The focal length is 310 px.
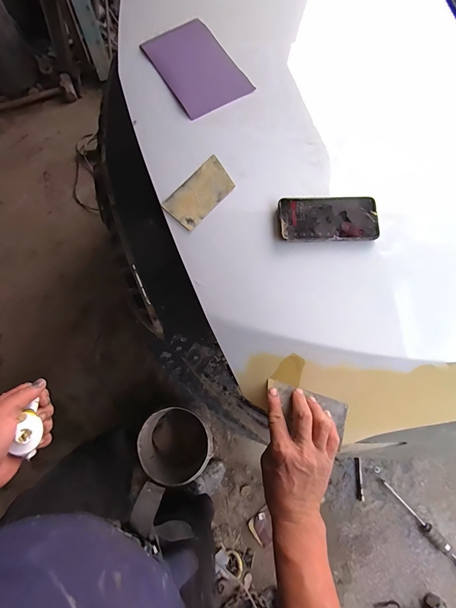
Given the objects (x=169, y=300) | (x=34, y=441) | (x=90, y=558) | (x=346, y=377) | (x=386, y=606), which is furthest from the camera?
(x=386, y=606)

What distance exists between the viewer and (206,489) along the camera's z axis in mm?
1250

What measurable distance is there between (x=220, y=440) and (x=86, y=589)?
1.150 metres

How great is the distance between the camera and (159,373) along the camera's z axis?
145.8 cm

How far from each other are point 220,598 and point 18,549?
1.274 m

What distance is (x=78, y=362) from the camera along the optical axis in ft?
4.985

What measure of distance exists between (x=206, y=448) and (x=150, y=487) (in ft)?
2.202

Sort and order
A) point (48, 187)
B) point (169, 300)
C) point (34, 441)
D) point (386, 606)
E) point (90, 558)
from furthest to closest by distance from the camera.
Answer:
point (48, 187), point (386, 606), point (169, 300), point (34, 441), point (90, 558)

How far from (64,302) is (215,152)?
1.329m

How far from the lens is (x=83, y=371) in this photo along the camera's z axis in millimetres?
1506

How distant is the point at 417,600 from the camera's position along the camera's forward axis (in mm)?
1177

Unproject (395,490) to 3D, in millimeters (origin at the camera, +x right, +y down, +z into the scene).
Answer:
(702, 784, 1295)

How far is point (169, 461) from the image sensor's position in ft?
3.851

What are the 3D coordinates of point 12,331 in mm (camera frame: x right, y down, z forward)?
(-1063, 138, 1526)

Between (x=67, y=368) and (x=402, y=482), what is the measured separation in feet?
5.242

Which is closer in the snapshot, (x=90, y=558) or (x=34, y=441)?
(x=90, y=558)

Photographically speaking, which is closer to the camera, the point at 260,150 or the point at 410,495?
the point at 260,150

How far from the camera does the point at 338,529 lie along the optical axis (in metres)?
1.258

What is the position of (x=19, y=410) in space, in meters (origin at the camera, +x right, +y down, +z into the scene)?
(-0.272, 0.140, 0.403)

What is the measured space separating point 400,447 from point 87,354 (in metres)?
1.371

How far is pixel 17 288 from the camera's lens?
1592 millimetres

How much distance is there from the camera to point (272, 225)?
512 millimetres

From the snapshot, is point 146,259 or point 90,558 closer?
point 90,558
